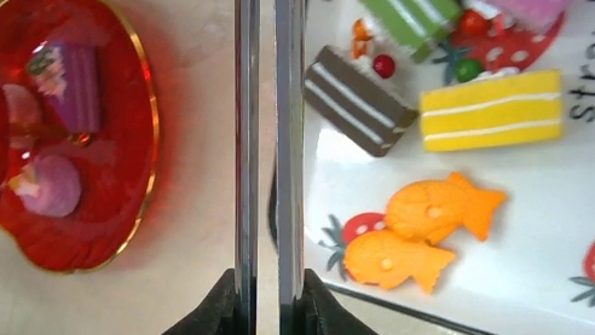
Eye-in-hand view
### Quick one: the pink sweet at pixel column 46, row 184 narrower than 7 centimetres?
Yes.

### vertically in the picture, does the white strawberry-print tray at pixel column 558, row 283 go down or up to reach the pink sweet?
Up.

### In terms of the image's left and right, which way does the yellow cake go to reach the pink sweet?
Left.

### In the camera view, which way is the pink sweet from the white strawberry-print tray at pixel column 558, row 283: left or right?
Left.

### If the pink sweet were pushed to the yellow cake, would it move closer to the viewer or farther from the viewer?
Closer.

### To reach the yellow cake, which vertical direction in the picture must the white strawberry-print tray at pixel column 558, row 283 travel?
Up.

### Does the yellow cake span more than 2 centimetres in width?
Yes.

